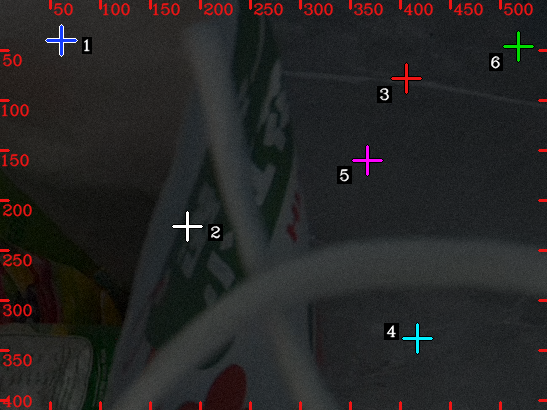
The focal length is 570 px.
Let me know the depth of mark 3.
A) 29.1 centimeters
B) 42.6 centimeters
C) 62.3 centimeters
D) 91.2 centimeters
B
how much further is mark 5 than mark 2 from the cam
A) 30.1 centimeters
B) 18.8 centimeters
A
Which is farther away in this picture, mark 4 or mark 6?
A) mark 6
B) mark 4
A
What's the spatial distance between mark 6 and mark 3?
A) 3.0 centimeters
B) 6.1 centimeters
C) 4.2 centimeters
B
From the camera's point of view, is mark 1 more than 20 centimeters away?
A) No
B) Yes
A
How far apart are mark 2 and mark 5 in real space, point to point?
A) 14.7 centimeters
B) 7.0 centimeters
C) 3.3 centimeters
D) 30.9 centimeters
D
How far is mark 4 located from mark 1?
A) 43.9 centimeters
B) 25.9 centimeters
B
